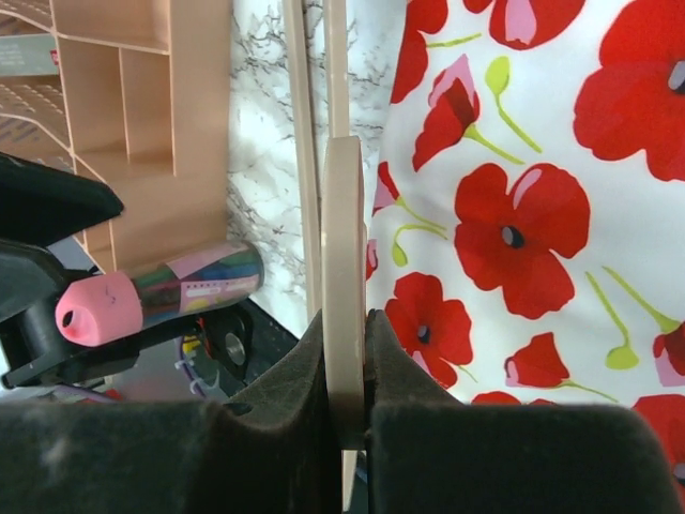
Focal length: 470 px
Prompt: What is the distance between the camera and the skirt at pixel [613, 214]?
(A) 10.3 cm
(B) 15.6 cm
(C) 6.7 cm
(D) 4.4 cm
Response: B

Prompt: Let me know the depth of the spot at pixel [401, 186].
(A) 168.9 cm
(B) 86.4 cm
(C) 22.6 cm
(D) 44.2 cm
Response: C

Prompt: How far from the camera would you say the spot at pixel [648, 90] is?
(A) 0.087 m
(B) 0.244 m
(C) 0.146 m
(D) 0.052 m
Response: C

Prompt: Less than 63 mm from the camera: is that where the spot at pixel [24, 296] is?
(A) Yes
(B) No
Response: B

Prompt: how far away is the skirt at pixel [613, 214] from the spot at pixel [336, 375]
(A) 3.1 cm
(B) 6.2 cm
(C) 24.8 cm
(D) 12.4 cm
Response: D

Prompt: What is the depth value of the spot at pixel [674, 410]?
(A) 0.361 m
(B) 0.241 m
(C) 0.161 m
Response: C

